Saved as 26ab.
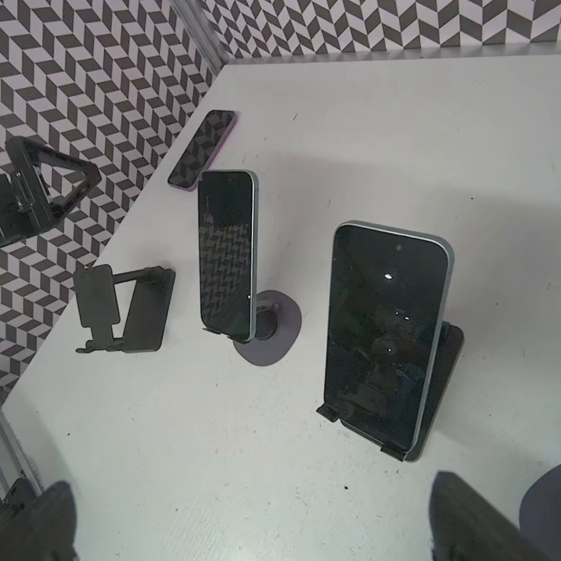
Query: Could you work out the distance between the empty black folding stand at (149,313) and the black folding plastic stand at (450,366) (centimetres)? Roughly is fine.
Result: 36
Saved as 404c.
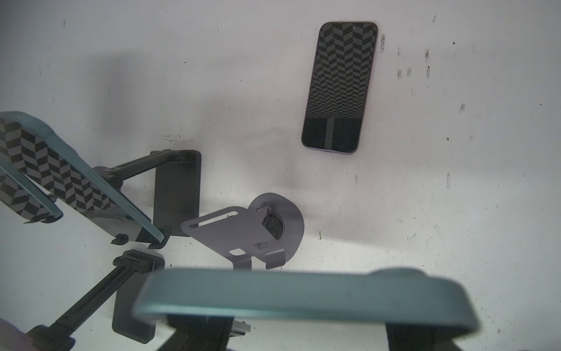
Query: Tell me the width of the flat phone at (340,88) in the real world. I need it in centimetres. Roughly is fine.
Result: 7
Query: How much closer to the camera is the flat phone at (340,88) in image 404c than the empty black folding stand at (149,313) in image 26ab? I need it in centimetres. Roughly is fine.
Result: 28
